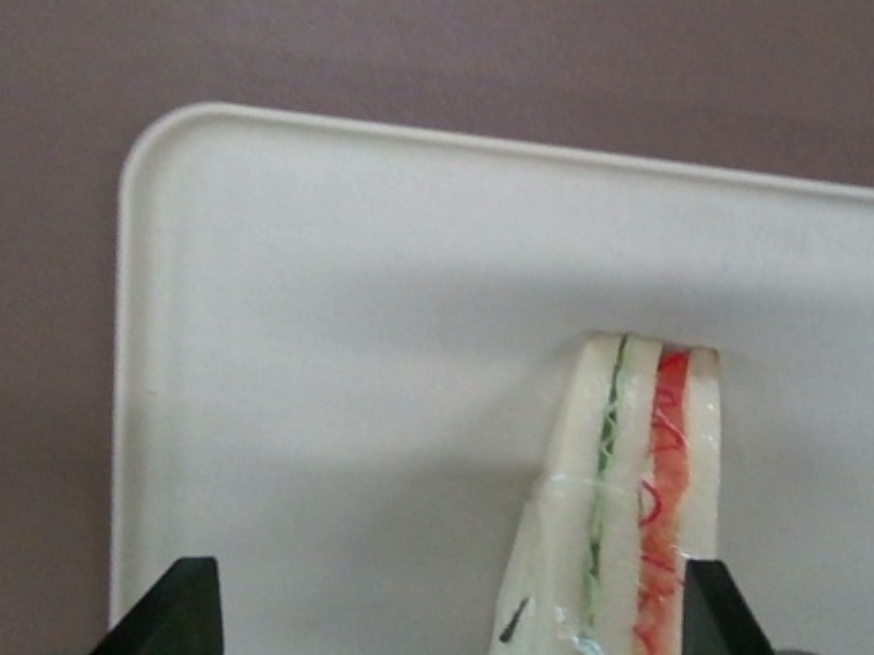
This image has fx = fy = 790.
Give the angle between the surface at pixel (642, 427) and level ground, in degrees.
28°
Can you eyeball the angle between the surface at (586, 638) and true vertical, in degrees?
77°
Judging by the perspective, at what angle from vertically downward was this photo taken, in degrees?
13°
